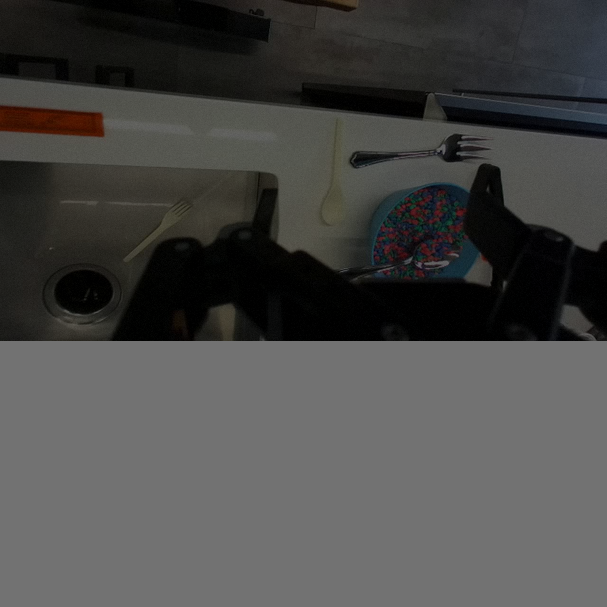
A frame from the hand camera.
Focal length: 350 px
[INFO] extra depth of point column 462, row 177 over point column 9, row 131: 175 millimeters
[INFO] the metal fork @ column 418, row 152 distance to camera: 506 millimeters
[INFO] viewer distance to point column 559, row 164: 589 millimeters
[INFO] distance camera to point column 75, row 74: 1092 millimeters
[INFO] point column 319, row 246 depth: 504 millimeters
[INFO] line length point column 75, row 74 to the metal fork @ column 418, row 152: 1097 millimeters
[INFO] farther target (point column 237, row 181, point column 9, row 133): point column 237, row 181
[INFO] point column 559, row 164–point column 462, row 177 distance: 193 millimeters
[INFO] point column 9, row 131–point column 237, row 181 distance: 329 millimeters
